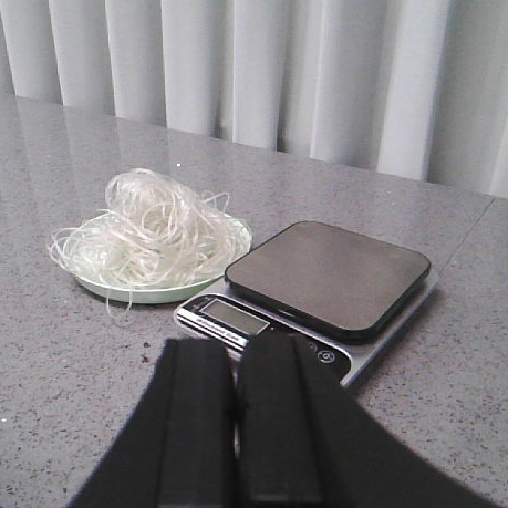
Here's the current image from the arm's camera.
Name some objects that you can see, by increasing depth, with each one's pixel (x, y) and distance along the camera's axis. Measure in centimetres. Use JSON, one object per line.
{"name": "digital kitchen scale", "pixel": [349, 293], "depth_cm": 43.4}
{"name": "white noodle bundle", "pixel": [154, 231], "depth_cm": 49.3}

